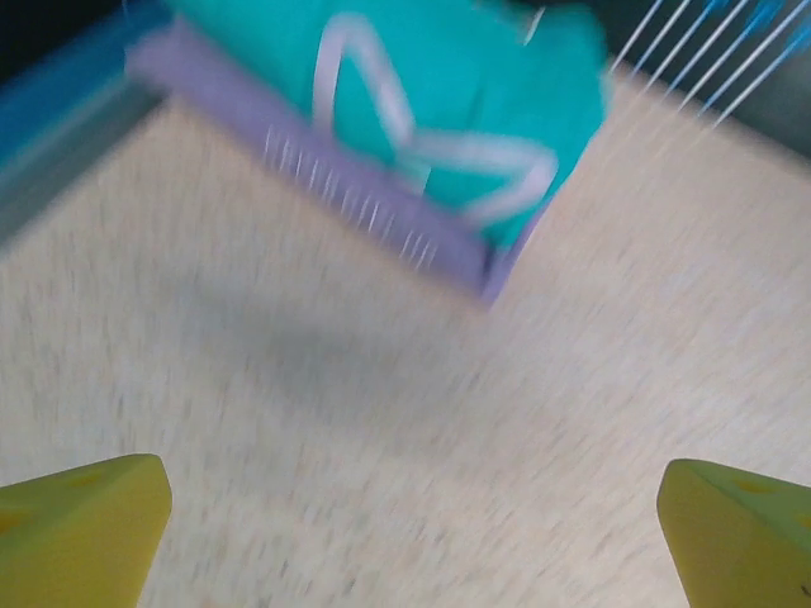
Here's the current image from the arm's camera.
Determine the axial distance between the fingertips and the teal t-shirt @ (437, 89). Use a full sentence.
Measured along the approach axis, the fingertips are short of the teal t-shirt @ (437, 89) by 0.200 m.
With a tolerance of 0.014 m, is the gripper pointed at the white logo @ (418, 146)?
No.
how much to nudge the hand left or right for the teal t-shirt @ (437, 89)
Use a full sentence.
Lining my fingers up with the teal t-shirt @ (437, 89) takes a sideways move of 0.011 m right.
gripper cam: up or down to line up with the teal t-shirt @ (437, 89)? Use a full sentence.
Judging by the wrist camera, the tool tip reaches alignment with the teal t-shirt @ (437, 89) by moving up.
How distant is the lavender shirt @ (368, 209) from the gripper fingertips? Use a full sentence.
The lavender shirt @ (368, 209) lies roughly 0.203 m from the fingertips.
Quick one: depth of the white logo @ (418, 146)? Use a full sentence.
The camera sees the white logo @ (418, 146) at a depth of 0.254 m.
